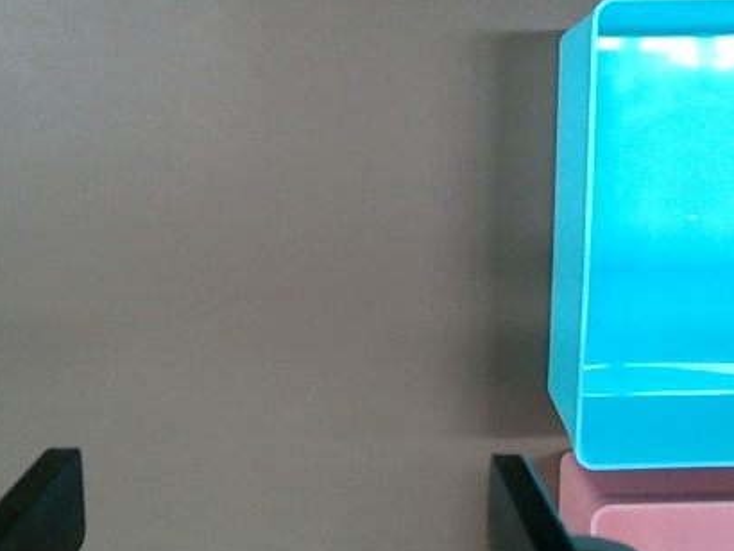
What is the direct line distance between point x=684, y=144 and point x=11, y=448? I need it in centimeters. 60.8
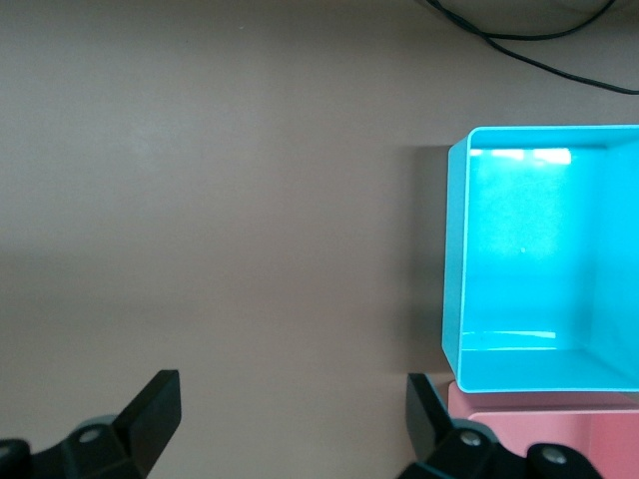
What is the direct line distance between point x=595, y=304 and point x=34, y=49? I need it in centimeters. 85.6
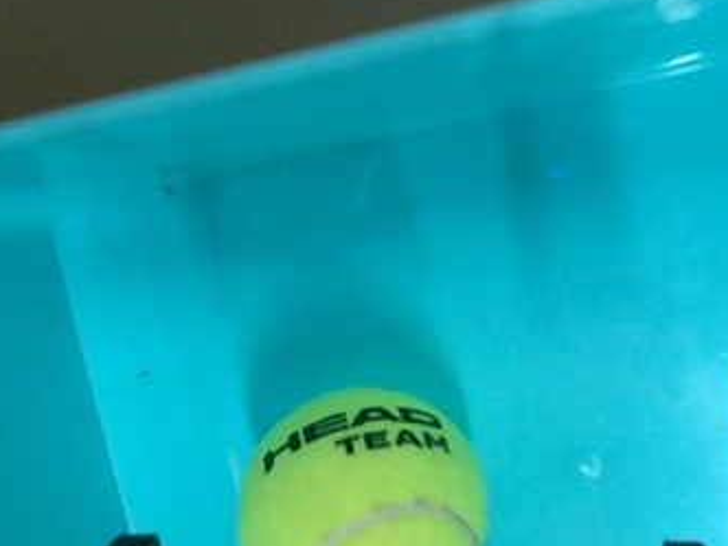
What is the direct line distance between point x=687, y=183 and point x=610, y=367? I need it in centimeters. 5.6
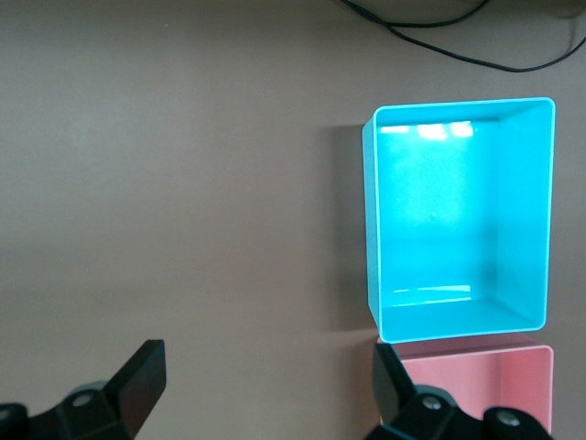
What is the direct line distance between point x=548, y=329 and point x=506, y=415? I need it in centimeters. 65.4
